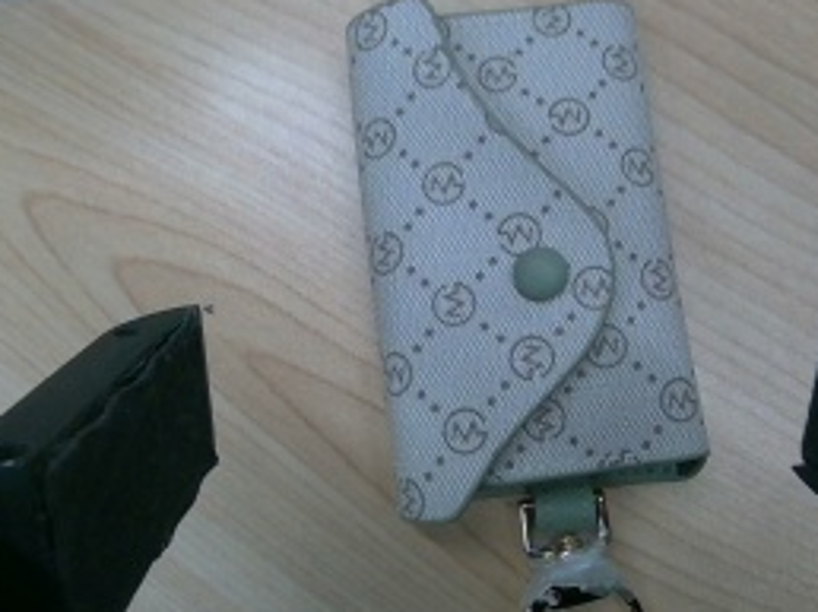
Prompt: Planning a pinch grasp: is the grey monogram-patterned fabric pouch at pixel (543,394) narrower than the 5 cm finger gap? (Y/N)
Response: N.

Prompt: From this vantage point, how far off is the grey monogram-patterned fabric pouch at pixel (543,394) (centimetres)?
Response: Approximately 13.0 cm.

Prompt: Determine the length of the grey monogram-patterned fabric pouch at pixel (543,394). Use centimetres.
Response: Approximately 10.0 cm.

